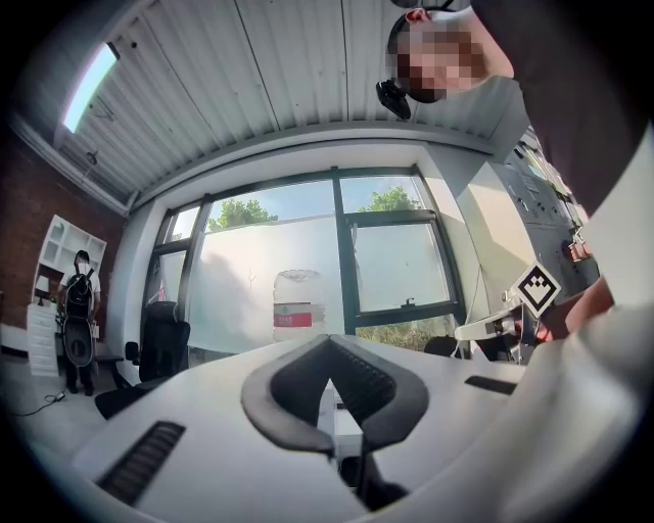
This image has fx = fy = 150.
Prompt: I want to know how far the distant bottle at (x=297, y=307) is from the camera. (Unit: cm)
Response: 60.5 centimeters

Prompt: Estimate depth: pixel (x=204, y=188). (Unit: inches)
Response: 60.9 inches

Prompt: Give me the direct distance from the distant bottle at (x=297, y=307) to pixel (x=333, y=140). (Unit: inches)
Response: 61.3 inches

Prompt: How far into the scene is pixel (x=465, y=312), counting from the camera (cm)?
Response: 94.0 centimeters

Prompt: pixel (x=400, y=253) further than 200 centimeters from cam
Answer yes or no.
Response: no

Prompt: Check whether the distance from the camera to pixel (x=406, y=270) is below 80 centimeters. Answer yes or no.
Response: no

